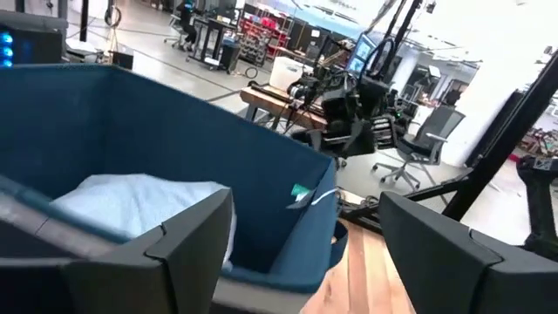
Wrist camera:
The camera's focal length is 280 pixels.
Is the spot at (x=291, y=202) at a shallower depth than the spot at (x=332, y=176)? no
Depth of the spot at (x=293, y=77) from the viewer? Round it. 220 cm
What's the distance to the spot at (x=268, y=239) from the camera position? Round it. 45 cm
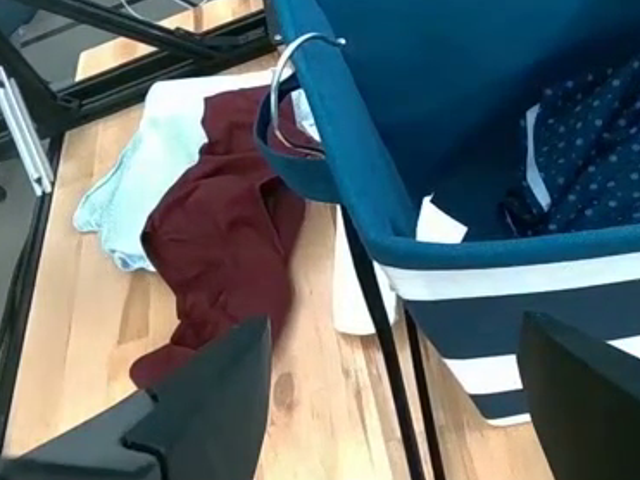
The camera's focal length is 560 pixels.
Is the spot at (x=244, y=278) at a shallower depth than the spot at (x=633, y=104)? no
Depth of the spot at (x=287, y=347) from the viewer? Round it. 45 cm
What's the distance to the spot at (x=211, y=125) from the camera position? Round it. 52 cm
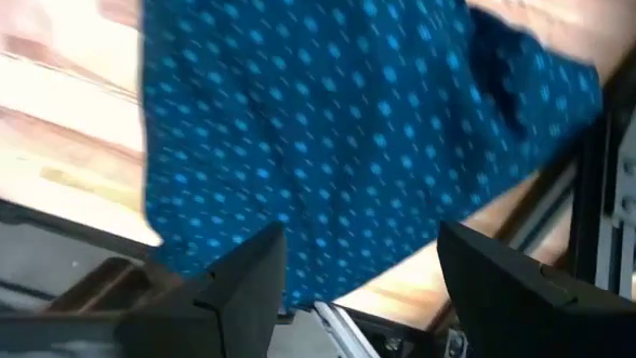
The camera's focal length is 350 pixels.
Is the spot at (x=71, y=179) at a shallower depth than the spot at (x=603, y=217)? no
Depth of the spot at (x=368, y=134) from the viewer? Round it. 18 cm
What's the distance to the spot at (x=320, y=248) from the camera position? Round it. 23 cm
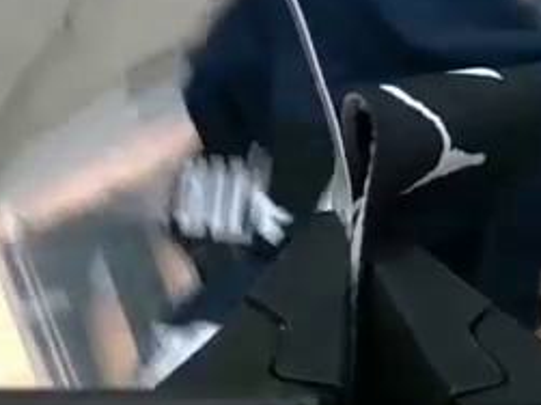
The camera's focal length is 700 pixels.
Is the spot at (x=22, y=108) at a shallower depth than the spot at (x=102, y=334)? no
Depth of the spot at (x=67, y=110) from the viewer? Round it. 134 cm
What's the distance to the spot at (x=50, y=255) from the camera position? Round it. 40 cm
